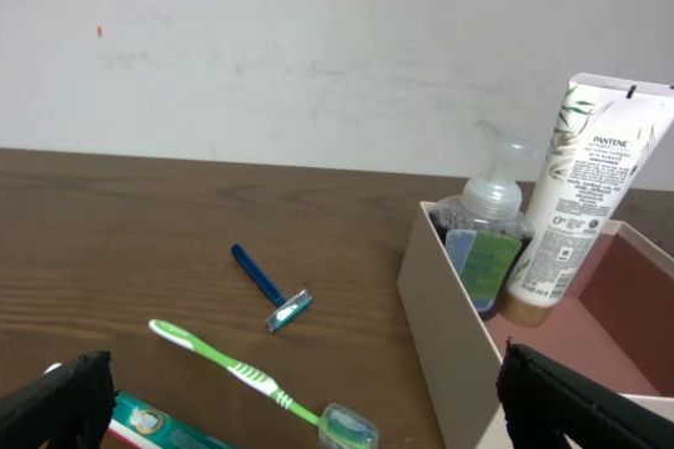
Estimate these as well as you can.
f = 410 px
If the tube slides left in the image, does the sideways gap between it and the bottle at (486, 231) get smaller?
Yes.
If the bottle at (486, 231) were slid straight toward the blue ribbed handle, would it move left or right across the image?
Left.
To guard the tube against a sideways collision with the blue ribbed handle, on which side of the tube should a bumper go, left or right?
Left.
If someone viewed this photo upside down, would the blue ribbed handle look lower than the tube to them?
No.
